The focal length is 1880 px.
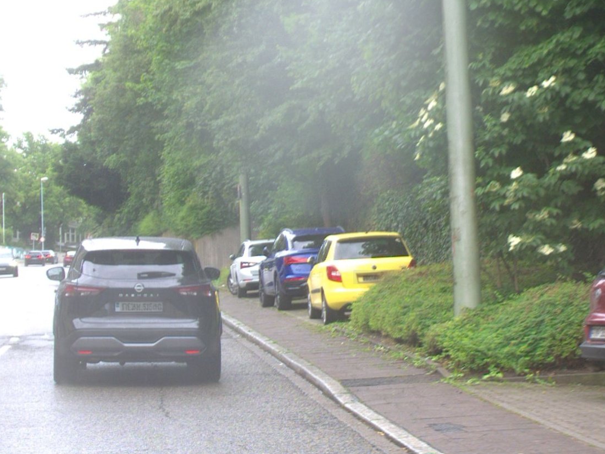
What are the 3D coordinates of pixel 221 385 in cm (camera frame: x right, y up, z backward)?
(-85, -164, -1961)

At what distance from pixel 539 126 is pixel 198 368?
15.6 feet

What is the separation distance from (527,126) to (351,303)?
385 inches

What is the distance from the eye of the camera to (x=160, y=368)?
19.6 m

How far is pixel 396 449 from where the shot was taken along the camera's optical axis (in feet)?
48.1

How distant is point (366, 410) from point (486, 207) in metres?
4.21

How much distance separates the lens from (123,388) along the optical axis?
20.0 meters

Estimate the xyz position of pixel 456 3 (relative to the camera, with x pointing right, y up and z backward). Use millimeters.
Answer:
(1787, 2580, -21997)

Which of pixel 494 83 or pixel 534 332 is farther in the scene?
pixel 494 83

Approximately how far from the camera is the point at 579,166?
2420 centimetres

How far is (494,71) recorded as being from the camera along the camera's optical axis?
21.2 metres

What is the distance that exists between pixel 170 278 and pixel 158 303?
0.93ft

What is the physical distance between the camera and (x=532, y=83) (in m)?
21.1

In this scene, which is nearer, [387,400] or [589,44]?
[387,400]

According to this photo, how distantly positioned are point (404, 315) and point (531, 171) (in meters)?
3.12

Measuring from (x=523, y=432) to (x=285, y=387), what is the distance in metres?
5.97

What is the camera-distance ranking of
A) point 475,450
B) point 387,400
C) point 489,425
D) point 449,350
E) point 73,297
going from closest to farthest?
1. point 475,450
2. point 489,425
3. point 387,400
4. point 73,297
5. point 449,350

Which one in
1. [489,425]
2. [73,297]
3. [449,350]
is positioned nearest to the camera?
[489,425]

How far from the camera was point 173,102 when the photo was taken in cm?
7622

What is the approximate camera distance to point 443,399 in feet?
58.3

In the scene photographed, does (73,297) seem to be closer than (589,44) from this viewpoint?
Yes

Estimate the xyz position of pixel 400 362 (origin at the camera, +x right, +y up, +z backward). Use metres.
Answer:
(1.16, -1.58, -22.18)

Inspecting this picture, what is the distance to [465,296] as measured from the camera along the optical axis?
24409 millimetres
